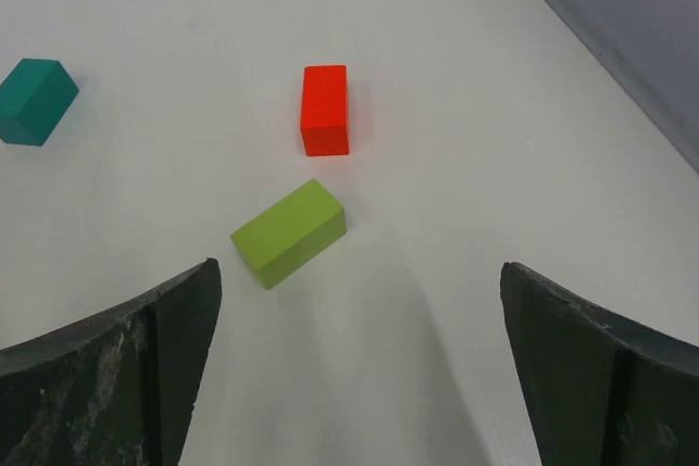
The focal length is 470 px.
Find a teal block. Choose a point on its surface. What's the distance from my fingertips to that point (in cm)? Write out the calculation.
Where the fingertips would meet: at (359, 273), depth ≈ 14.9 cm
Teal block: at (24, 108), depth ≈ 26.8 cm
Ahead = object depth - fingertip depth = 26.8 - 14.9 = 11.9 cm
Right of the fingertips ≈ -19.7 cm
Down from the fingertips ≈ -7.9 cm
Total distance = √(ahead² + right² + down²) = √(11.9² + (-19.7)² + (-7.9)²) = 24.3 cm
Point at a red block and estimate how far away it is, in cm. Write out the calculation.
Pixel: (325, 93)
Opposite edges: (323, 66), (324, 154)
Span in pixels = √((324 - 323)² + (154 - 66)²) = 88 px
Physical span ≈ 5.3 cm
Distance from the camera = focal length × physical span / span in pixels = 470 × 5.3 / 88 = 28.3 cm
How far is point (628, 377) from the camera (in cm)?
7.7
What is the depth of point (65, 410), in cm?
7.2
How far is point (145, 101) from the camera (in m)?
0.303
